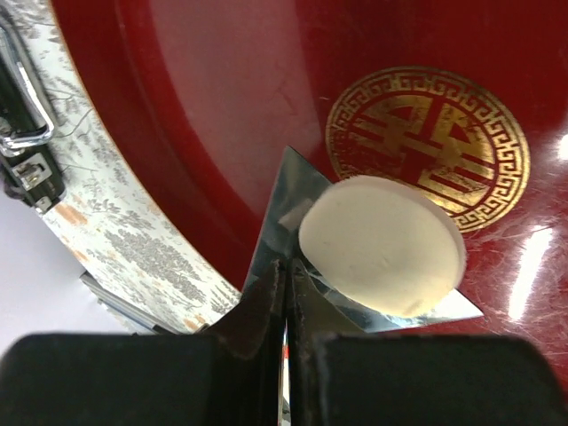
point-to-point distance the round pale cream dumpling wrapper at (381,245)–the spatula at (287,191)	4.6 centimeters
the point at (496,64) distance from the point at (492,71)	0.2 centimeters
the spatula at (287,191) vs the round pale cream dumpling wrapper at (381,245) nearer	the round pale cream dumpling wrapper
